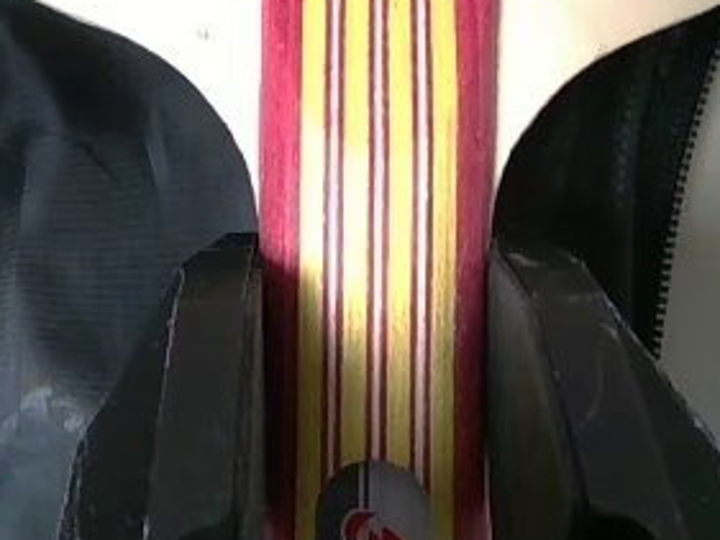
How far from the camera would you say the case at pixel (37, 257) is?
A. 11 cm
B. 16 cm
B.
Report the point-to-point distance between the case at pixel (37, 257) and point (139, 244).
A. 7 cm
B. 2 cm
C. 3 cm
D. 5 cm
B.
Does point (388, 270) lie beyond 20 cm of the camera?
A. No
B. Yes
A.
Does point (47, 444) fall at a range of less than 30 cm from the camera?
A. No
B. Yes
B.
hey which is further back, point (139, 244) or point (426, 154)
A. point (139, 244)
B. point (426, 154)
A.
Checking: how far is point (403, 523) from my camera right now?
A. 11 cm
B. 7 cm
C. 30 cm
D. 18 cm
A.
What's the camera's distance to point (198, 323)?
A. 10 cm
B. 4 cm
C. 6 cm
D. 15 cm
A.
